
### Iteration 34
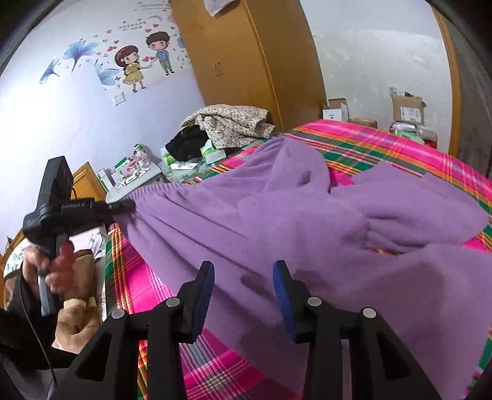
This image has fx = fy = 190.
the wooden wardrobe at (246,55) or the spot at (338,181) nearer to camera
The spot at (338,181)
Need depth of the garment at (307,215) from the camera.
19.7cm
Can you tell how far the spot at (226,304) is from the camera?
15.3cm

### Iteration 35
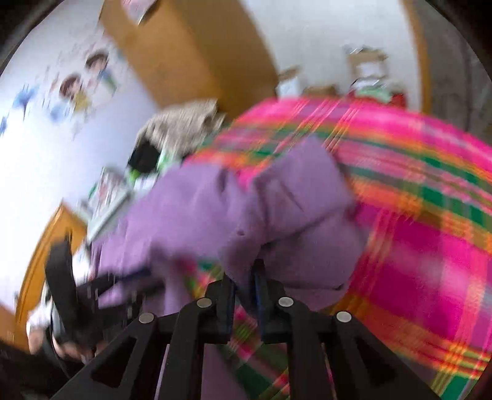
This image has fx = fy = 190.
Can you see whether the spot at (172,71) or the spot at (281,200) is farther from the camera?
The spot at (172,71)
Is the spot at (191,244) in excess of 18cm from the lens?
Yes
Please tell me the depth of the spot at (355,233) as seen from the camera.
16.5cm
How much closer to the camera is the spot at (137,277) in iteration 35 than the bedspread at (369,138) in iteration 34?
14.5cm
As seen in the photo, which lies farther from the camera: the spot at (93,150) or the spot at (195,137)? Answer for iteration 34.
The spot at (93,150)

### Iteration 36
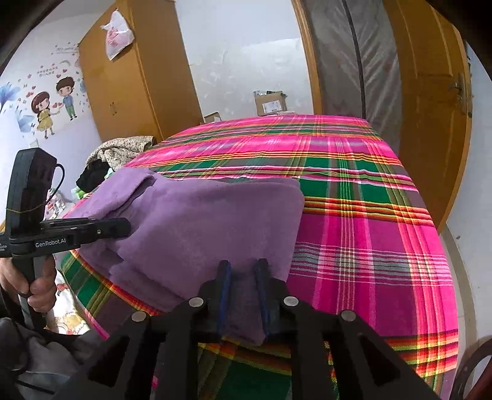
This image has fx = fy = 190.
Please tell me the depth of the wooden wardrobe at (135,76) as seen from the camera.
82.7cm
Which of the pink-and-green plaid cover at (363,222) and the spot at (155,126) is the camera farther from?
The spot at (155,126)
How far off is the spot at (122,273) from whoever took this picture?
15.1cm

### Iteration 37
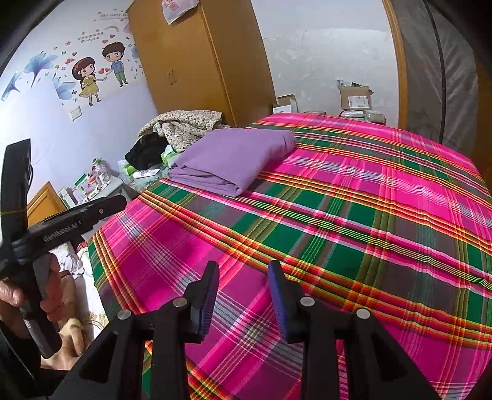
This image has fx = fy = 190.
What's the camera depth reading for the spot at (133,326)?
6.1cm
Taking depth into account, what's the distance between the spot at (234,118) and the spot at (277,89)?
57.0cm
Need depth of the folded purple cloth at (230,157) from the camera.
31.9cm
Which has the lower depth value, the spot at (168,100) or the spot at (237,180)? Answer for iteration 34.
The spot at (237,180)
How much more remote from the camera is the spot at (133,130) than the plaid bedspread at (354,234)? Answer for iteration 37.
105.0cm
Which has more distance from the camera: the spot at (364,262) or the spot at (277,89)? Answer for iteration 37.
The spot at (277,89)
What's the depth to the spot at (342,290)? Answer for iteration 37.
14.8cm
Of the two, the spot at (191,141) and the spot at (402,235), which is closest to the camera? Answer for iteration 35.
The spot at (402,235)
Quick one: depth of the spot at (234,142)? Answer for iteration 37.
36.5cm
